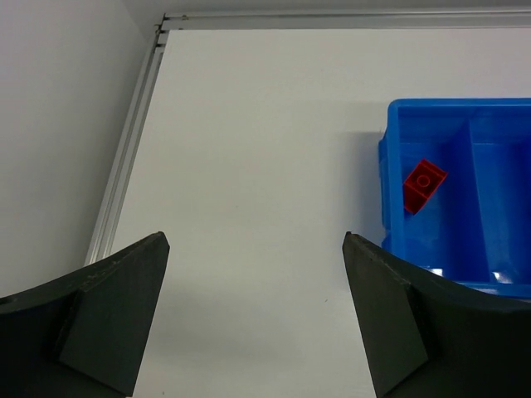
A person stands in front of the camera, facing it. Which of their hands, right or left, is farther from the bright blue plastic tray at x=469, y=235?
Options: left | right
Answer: right
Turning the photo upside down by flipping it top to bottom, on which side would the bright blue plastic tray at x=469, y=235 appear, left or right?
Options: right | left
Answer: right
